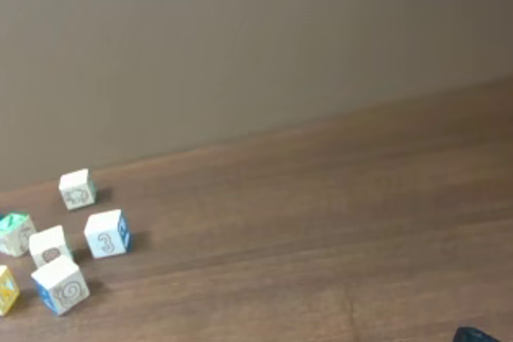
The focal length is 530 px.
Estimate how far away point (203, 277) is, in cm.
40.7
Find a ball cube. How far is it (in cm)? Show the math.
Position in the image: (62, 290)
Edge pixels: (49, 264), (72, 306)
Size in the image = sqrt((72 - 49)^2 + (306 - 264)^2) = 48 px
Real size: about 3.7 cm
Depth = focal length * real size / size in the image = 530 * 3.7 / 48 = 40.9 cm
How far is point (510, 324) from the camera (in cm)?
29.9
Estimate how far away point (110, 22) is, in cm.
57.4
